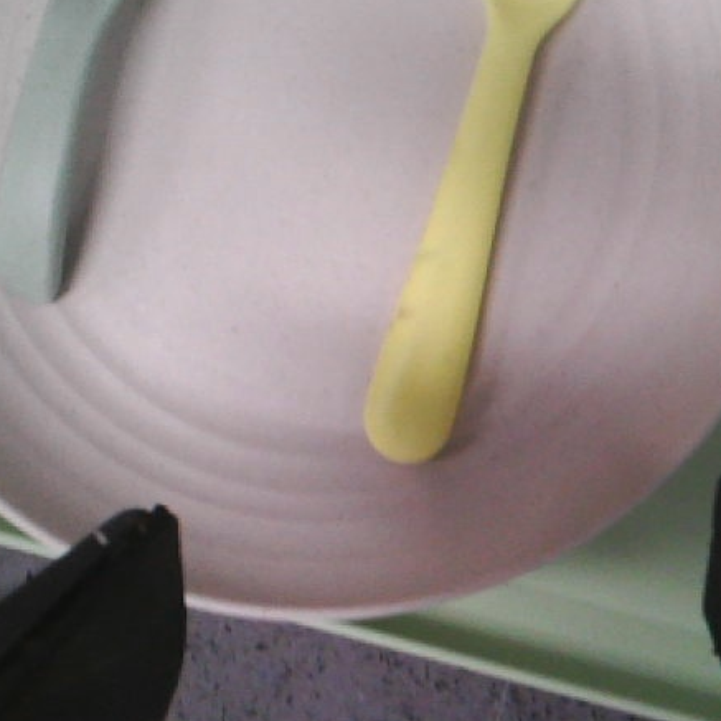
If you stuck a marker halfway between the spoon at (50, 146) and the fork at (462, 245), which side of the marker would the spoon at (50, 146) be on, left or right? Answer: left
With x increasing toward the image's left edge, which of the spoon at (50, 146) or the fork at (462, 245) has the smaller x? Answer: the fork
